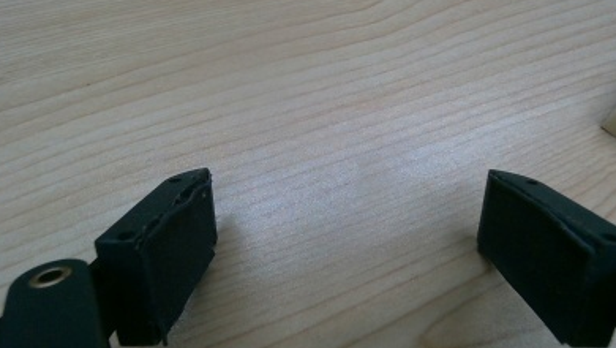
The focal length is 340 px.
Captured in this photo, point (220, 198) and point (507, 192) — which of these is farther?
point (220, 198)

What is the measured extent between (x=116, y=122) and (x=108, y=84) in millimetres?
20

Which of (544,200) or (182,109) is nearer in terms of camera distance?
(544,200)

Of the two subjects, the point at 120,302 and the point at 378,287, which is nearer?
the point at 120,302

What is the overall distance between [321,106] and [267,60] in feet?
0.10

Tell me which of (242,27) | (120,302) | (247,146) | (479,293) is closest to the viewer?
(120,302)

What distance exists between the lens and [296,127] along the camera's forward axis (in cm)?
12.2

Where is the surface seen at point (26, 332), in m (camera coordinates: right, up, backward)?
(-0.040, -0.023, -0.050)

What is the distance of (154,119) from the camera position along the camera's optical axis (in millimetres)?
124

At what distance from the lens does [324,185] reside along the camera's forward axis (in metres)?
0.11

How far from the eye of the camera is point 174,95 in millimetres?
129

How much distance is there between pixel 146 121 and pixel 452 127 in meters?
0.11

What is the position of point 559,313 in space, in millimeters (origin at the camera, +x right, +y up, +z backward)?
(49, -27, -66)

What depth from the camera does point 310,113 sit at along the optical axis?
0.12m

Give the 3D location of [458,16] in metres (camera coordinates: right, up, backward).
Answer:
(0.067, 0.069, -0.148)

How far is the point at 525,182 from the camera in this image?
0.08 meters

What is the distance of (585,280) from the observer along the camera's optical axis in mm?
60

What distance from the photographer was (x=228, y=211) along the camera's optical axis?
4.24 inches

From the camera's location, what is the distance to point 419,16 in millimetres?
148

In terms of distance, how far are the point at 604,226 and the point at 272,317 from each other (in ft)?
0.25

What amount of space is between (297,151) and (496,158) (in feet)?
0.22

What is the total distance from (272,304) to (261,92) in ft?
0.25

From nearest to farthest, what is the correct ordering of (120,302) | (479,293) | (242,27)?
(120,302) < (479,293) < (242,27)
